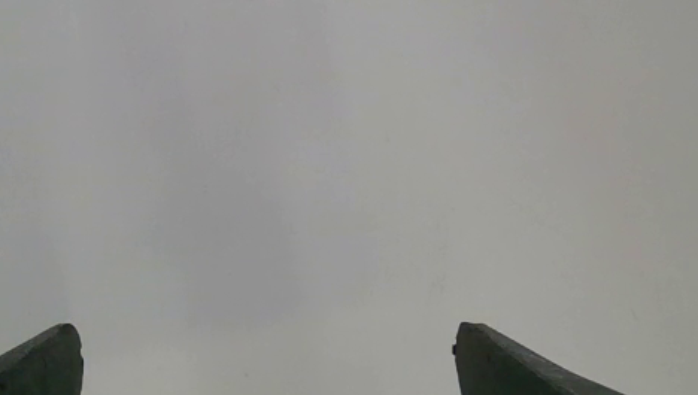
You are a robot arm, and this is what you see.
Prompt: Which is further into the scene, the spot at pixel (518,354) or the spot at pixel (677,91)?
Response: spot at pixel (677,91)

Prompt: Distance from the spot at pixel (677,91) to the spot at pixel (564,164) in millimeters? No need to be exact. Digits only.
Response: 76

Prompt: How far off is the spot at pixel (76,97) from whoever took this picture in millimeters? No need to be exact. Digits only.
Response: 411

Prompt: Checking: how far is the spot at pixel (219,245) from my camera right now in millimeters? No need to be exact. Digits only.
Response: 366

